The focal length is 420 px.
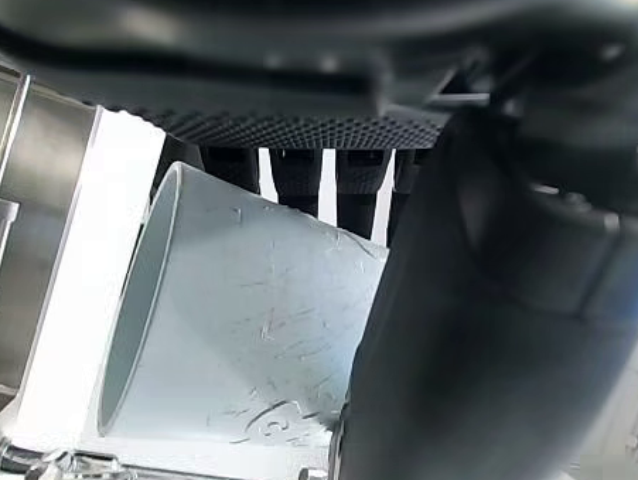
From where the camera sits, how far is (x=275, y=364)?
0.095 metres

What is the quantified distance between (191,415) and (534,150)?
3.37 inches

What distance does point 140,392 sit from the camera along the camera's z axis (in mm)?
87

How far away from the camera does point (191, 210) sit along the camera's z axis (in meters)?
0.090

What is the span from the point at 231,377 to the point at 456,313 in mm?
61

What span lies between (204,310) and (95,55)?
0.173 ft

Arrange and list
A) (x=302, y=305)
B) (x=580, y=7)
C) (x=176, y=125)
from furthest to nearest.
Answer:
(x=302, y=305) → (x=176, y=125) → (x=580, y=7)

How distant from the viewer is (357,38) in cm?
4.5

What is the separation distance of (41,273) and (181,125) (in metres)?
0.531

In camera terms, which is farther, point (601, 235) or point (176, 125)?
point (176, 125)

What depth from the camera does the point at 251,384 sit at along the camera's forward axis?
0.308 ft

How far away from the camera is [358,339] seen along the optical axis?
0.102m

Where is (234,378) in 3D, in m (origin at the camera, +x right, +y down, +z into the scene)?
(-0.019, 0.031, 0.093)

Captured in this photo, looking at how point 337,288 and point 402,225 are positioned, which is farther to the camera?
point 337,288

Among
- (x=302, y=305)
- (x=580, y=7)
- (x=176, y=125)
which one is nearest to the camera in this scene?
(x=580, y=7)

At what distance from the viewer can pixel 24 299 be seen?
497 mm

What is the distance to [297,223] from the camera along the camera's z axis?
0.105m

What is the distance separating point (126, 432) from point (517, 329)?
89 mm

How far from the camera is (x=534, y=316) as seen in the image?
4.7 centimetres

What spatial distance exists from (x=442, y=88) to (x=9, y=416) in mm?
625

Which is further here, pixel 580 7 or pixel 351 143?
pixel 351 143

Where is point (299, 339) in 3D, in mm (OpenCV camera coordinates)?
(-5, 23, 97)

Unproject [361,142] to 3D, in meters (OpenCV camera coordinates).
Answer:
(0.008, -0.017, 0.075)
